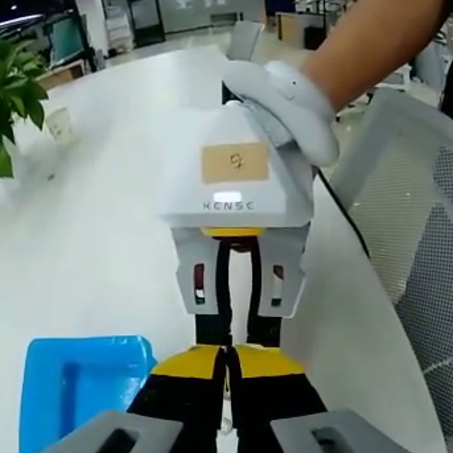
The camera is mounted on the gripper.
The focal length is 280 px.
1. Where along the depth axis is the tan label, counting from the camera? [cm] Leave out the unit.
10.3
2. The tan label, length end to end? [cm] Leave out the unit.
2.4
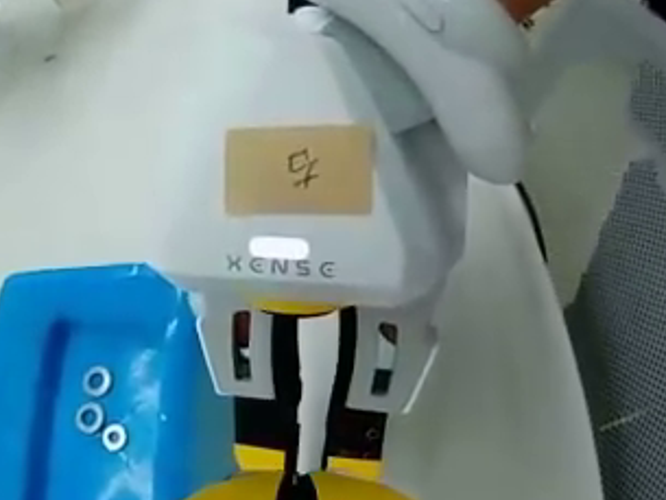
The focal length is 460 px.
3. Where along the depth axis is the tan label, counting from the camera? [cm] Leave out the unit.
7.8
